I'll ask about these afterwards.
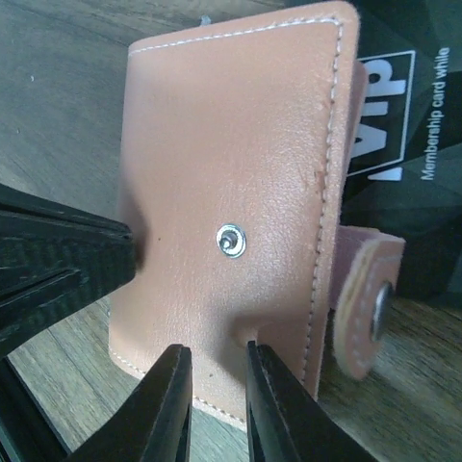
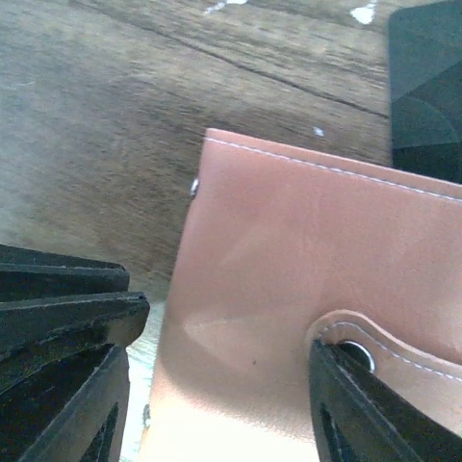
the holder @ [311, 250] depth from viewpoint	8.9 cm
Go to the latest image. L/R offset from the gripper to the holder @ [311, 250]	right: 2.2 cm
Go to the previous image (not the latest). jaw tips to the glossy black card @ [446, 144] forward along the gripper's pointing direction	1.2 cm
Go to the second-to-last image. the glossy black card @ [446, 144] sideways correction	right: 5.0 cm
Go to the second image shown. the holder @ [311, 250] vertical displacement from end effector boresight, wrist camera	up: 2.9 cm
